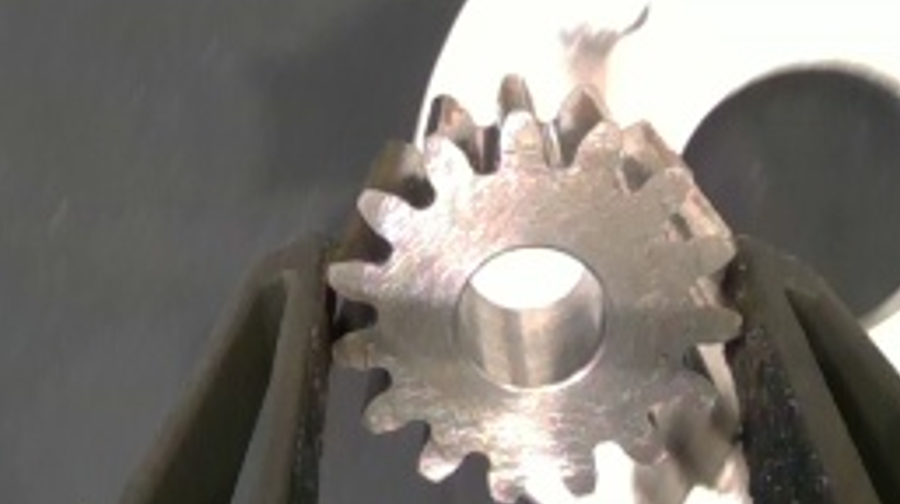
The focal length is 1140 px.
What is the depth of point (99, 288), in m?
0.200
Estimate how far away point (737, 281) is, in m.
0.115
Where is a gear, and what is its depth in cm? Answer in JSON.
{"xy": [537, 260], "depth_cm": 11.4}
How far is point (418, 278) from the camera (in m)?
0.111
